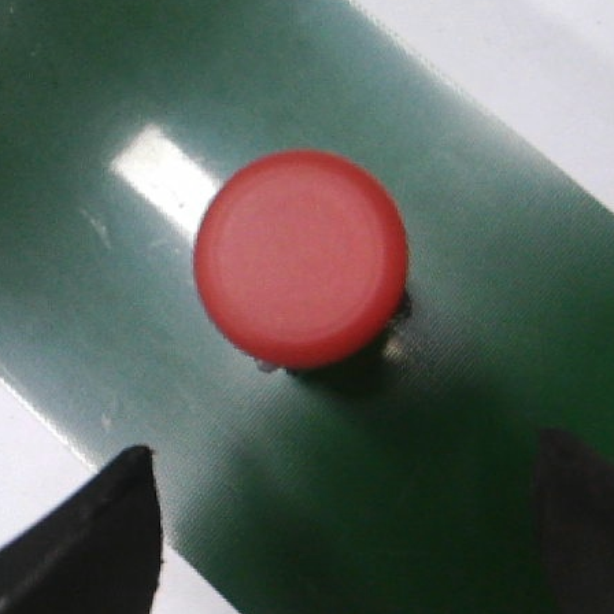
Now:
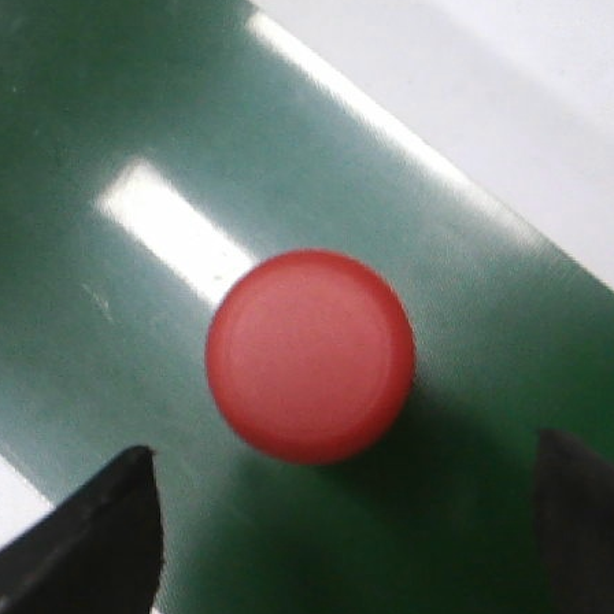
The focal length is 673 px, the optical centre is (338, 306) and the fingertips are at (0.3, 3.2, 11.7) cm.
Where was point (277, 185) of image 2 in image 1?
[279, 109]
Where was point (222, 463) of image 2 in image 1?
[219, 387]
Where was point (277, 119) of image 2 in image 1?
[281, 41]
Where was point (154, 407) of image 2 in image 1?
[151, 331]
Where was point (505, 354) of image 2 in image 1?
[507, 283]
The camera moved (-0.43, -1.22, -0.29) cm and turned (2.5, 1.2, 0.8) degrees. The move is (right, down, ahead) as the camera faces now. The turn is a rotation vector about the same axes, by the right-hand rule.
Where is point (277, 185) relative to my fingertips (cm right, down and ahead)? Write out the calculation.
Match in image 1: (279, 109)
Lens distortion: small
With the camera's turn undone = (279, 109) rotated by (-2.5, -1.2, -0.8) degrees = (263, 141)
Disparity in y = 141 - 185 = -44 px
Pixels from centre = 141 - 306 = -165 px
Depth = (focal length × move down - pixels from centre × move ahead) / disparity = (673 × (-1.22) - (-165) × (-0.29)) / (-44) = (-821.06 - 47.85) / (-44) = -868.91 / (-44) = 19.7 cm
Right of the camera = (x - centre x) × depth / focal length = (277 - 338) × 19.7 / 673 = -1.8 cm
Down from the camera = (y - centre y) × depth / focal length = (185 - 306) × 19.7 / 673 = -3.5 cm
Offset = (right, down, depth) - fingertips = (-1.8, -3.5, 19.7) - (0.3, 3.2, 11.7) = (-2.1, -6.7, 8.0) cm
Between the fingers? no
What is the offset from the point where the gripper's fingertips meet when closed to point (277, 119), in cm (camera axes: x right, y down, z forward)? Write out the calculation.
Match in image 1: (281, 41)
Lens distortion: small
With the camera's turn undone = (281, 41) rotated by (-2.5, -1.2, -0.8) degrees = (264, 75)
Disparity in y = 75 - 119 = -44 px
Pixels from centre = 75 - 306 = -231 px
Depth = (focal length × move down - pixels from centre × move ahead) / disparity = (673 × (-1.22) - (-231) × (-0.29)) / (-44) = (-821.06 - 66.99) / (-44) = -888.05 / (-44) = 20.2 cm
Right of the camera = (x - centre x) × depth / focal length = (277 - 338) × 20.2 / 673 = -1.8 cm
Down from the camera = (y - centre y) × depth / focal length = (119 - 306) × 20.2 / 673 = -5.6 cm
Offset = (right, down, depth) - fingertips = (-1.8, -5.6, 20.2) - (0.3, 3.2, 11.7) = (-2.1, -8.8, 8.5) cm
Between the fingers? no
